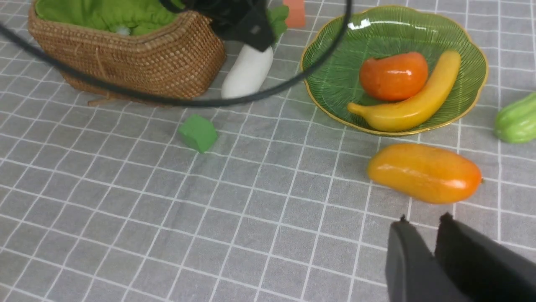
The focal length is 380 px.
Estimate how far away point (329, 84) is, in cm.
57.7
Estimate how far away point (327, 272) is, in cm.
42.2
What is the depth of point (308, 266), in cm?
42.8
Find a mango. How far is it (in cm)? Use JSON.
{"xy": [424, 173], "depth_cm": 41.9}
